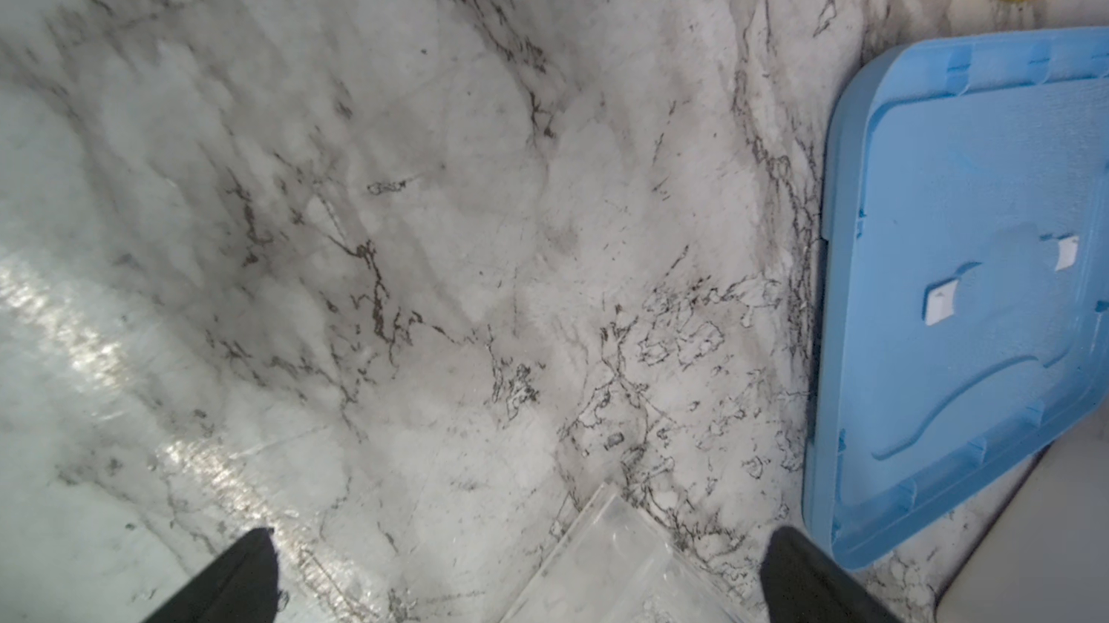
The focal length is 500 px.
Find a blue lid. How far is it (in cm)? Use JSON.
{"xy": [1003, 140], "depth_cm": 26.4}
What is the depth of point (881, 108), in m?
0.217
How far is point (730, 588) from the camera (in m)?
0.248
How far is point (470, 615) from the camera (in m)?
0.183
